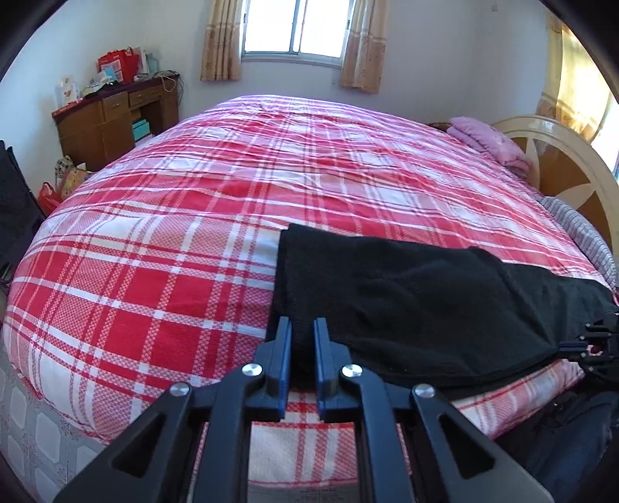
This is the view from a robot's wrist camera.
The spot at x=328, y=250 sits 0.185 m from the camera.
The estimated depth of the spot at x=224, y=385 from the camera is 0.068 m.
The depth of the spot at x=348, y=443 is 0.116 m.
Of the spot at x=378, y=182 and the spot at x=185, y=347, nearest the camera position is the spot at x=185, y=347.
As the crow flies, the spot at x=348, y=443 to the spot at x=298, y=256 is 0.138 m.
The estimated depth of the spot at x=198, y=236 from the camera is 0.195 m.
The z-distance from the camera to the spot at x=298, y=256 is 0.177 m.
